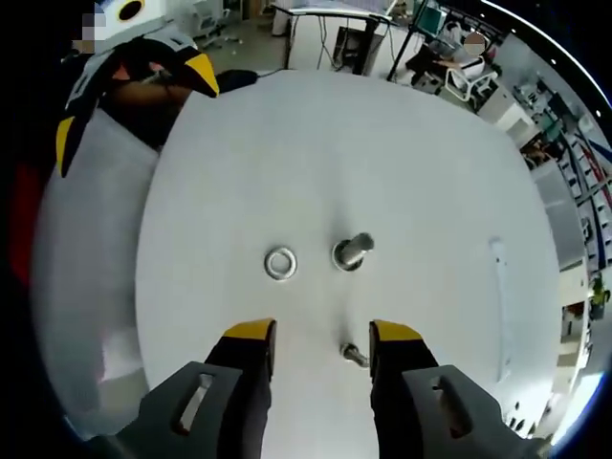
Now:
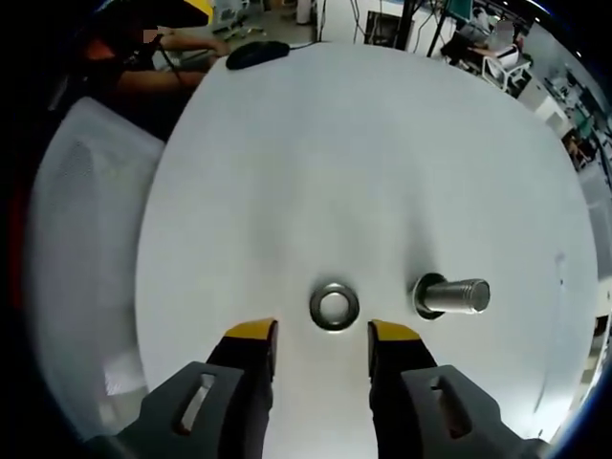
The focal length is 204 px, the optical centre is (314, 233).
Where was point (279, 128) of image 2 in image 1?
[246, 147]
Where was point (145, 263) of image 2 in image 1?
[147, 244]
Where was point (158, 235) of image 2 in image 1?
[158, 223]
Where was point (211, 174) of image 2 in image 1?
[198, 179]
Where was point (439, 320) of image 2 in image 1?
[357, 272]
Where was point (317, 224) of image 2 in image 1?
[270, 211]
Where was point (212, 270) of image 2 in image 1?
[200, 243]
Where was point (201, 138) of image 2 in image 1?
[189, 152]
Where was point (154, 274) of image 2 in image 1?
[154, 251]
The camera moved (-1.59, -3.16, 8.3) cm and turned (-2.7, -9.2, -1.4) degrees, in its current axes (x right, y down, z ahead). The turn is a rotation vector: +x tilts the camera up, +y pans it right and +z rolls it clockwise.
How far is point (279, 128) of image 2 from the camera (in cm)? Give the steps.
Match in image 1: (246, 147)
Lens distortion: too large to triangulate
Estimated depth ≈ 18.6 cm
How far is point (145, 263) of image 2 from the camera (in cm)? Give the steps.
Match in image 1: (147, 244)
Lens distortion: too large to triangulate
Estimated depth ≈ 15.1 cm
